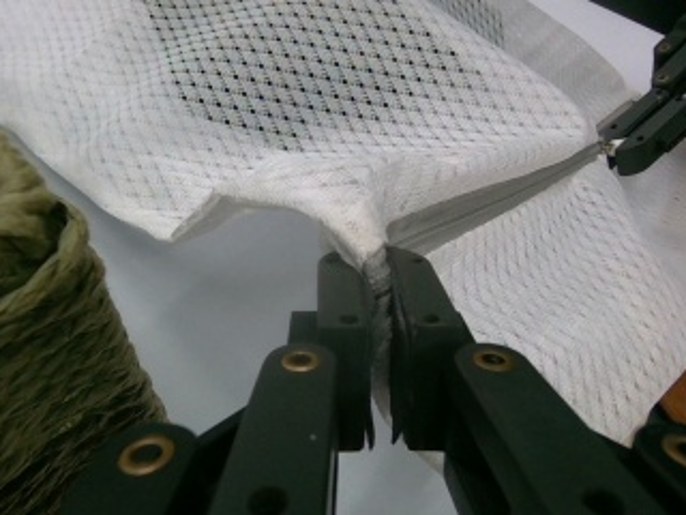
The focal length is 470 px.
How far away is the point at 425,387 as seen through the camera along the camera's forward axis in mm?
80

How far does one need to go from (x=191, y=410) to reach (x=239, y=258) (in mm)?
66

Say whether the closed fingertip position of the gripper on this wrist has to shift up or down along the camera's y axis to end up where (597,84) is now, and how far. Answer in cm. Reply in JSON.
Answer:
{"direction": "up", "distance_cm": 11.3}

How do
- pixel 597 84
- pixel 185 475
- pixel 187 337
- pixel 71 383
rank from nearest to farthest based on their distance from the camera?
pixel 185 475, pixel 71 383, pixel 187 337, pixel 597 84

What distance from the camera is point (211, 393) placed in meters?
0.165

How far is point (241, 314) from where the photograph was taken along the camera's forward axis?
18.5 cm

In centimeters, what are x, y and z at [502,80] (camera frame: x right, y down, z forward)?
(7.0, -7.8, 20.7)

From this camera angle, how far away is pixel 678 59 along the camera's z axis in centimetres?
24.3

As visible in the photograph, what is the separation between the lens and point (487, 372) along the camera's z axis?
0.070 meters

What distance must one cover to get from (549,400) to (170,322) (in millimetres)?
148

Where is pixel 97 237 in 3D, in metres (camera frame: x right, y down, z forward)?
(-0.103, -0.009, 0.191)

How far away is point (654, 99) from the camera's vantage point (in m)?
0.247

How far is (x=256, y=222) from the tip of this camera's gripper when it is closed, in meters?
0.111

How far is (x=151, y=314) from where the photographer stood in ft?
0.581

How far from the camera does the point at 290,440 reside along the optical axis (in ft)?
0.183

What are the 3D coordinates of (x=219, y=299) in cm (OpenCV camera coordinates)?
(-5.0, 1.7, 18.6)

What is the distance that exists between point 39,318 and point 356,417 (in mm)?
50

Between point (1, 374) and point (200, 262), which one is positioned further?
point (200, 262)

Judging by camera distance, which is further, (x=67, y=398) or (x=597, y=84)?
(x=597, y=84)

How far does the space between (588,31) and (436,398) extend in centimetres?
45.0

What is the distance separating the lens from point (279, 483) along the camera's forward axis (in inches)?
1.97

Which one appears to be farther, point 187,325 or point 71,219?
point 187,325

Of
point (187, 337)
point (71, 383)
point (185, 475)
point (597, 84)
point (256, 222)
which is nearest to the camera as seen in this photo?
point (185, 475)

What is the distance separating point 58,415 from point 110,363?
1.5 cm

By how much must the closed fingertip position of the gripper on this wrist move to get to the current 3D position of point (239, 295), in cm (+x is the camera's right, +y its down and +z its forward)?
(-4.8, 0.8, 7.5)

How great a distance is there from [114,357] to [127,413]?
0.095ft

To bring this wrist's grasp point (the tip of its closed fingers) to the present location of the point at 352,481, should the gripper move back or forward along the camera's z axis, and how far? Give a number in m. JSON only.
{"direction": "forward", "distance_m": 0.045}
